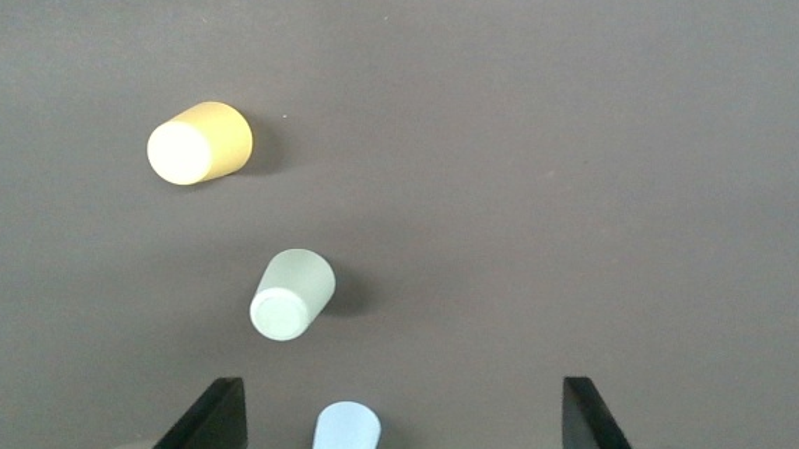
The real-world length of the yellow cup seen at (203,144) comes to approximately 10.1 centimetres.
The estimated depth of the yellow cup seen at (203,144) from the camera is 47.4 centimetres.
The breadth of the yellow cup seen at (203,144) is about 6.6 centimetres.
